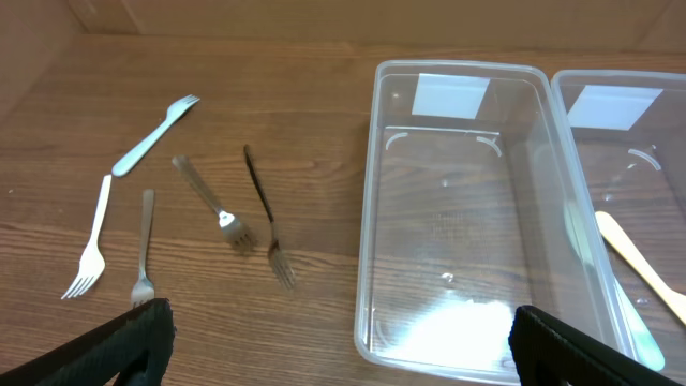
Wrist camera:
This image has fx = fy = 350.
(1) Check the distance from my fingertips to the pale plastic fork at <91, 264>.
A. 39.6 cm B. 8.3 cm C. 18.1 cm D. 86.6 cm
Solution: A.
(2) Check the distance from my fingertips to the thin metal fork at <144, 288>.
A. 61.0 cm B. 34.4 cm
Solution: B.
